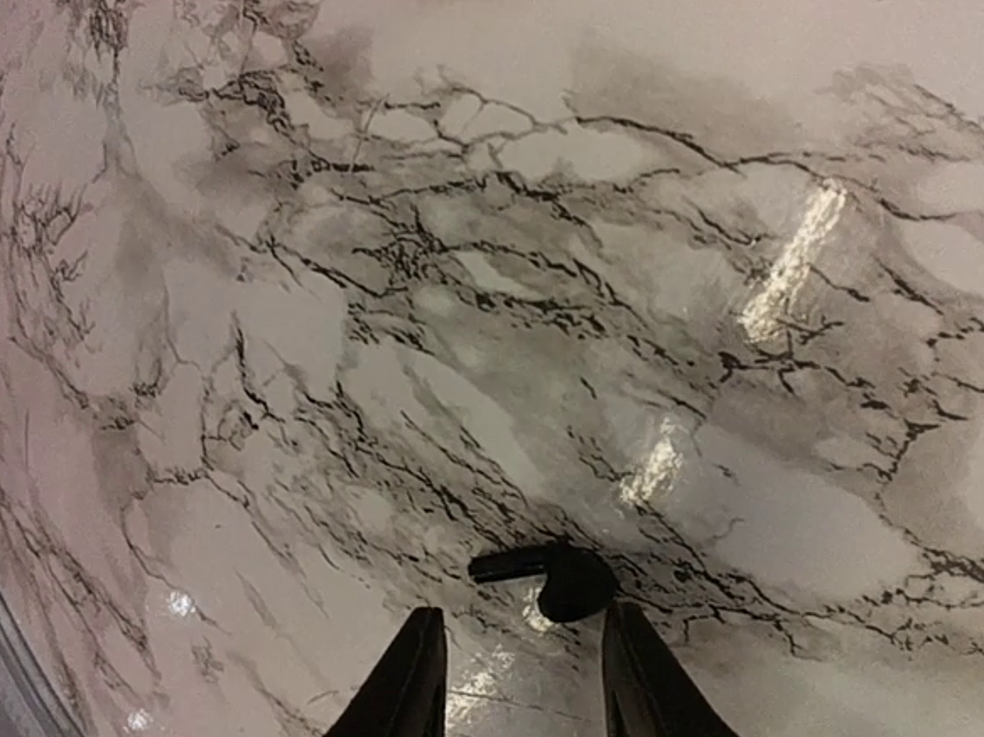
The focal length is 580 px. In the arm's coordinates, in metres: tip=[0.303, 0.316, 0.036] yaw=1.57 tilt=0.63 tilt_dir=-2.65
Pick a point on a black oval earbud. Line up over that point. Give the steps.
Black oval earbud: at (581, 586)
Where the gripper would land: (560, 593)
Gap right in the picture ≈ 0.004 m
Gap up in the picture ≈ 0.002 m
Picture right, in the arm's axes = (cos(yaw), sin(yaw)) = (cos(1.57), sin(1.57)) = (0.001, 1.000)
Picture up, in the arm's axes = (-sin(yaw), cos(yaw)) = (-1.000, 0.001)
Move = gap right * picture right + gap up * picture up = 0.004 * (0.001, 1.000) + 0.002 * (-1.000, 0.001) = (-0.002, 0.004) m
New position = tip + move = (0.303, 0.316) + (-0.002, 0.004) = (0.301, 0.320) m
Length of the move = sqrt((-0.002)^2 + 0.004^2) = 0.004 m
Lined up before the move (within 0.02 m)? 0.004 < 0.02, so yes
